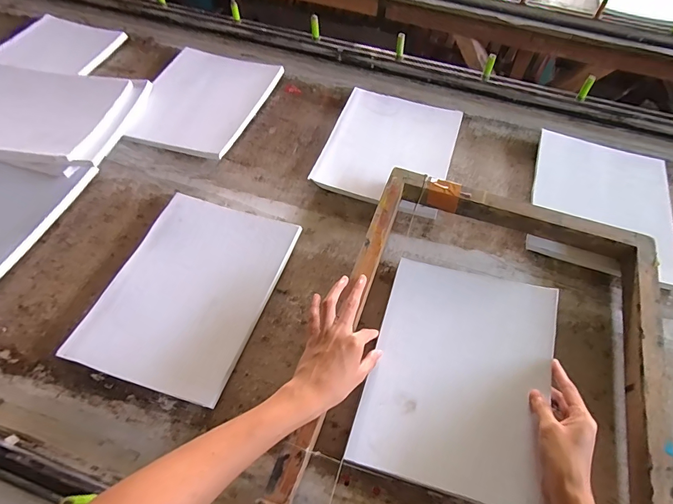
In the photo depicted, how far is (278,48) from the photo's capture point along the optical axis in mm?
881

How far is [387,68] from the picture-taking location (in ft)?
2.696

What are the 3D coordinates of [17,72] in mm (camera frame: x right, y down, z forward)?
(-579, -329, 751)

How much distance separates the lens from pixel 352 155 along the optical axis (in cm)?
66.9

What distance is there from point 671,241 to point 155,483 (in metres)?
0.730

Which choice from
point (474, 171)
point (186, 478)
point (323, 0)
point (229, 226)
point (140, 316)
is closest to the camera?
point (186, 478)

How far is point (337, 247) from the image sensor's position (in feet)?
1.937

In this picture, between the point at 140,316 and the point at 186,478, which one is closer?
the point at 186,478

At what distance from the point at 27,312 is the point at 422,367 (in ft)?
1.724

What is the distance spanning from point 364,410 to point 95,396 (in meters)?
0.322

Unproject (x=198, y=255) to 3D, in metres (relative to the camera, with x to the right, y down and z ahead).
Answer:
(-0.197, 0.005, 0.574)

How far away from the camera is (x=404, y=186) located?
1.993 feet

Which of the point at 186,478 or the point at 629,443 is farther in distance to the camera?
the point at 629,443

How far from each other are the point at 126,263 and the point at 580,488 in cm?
60.4

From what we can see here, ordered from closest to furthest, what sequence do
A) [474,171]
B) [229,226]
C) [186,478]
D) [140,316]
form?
[186,478] < [140,316] < [229,226] < [474,171]

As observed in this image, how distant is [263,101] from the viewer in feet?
2.526

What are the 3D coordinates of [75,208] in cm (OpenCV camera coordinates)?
(-40.5, -6.8, 63.6)

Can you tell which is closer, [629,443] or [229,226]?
[629,443]

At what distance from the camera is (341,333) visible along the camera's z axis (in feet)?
1.435

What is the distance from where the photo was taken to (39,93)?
0.769 m

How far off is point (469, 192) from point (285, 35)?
593mm

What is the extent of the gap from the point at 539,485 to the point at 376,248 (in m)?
0.327

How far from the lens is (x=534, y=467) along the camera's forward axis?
0.393m
